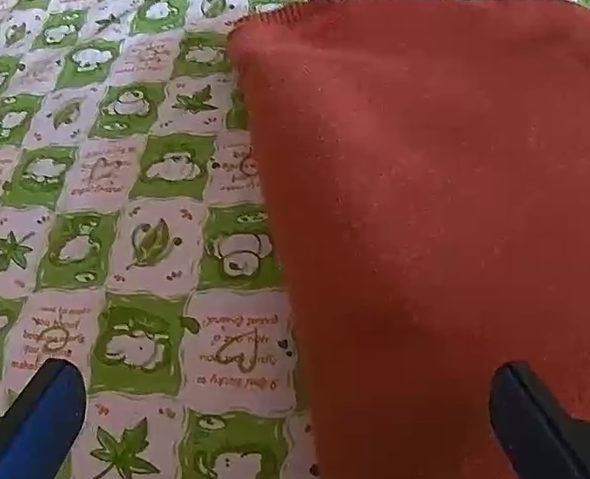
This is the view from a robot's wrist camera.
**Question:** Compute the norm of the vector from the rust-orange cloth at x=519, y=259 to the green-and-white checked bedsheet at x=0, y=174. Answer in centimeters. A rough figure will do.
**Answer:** 29 centimetres

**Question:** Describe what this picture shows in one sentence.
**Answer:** A plain rust-red cloth lies on a green-and-white checked fabric printed with cartoon animals, leaves and writing, with two dark gripper tips at the bottom edges.

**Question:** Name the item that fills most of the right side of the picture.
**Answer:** A rust-red cloth

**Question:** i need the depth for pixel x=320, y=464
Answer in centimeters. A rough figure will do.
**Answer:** 16 centimetres

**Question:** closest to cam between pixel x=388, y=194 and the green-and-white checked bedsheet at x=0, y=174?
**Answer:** pixel x=388, y=194

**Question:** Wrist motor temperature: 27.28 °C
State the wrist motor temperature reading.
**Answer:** 27.28 °C

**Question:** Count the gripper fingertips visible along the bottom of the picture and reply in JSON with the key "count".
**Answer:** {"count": 2}

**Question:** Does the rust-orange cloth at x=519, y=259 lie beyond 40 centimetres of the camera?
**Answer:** no

